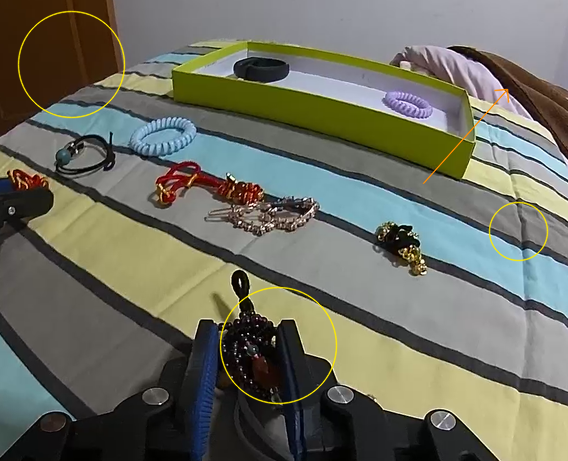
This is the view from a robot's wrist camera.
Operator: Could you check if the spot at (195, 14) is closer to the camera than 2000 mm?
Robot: yep
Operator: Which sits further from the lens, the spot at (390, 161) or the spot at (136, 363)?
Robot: the spot at (390, 161)
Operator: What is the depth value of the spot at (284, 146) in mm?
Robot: around 250 mm
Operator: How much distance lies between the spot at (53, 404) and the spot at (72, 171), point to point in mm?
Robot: around 179 mm
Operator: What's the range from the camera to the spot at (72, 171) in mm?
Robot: around 218 mm
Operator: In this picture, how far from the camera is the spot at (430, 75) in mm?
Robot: around 625 mm
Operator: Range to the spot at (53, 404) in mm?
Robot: around 101 mm
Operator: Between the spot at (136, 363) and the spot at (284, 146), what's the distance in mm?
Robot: around 184 mm
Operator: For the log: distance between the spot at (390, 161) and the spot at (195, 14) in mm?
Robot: around 1248 mm
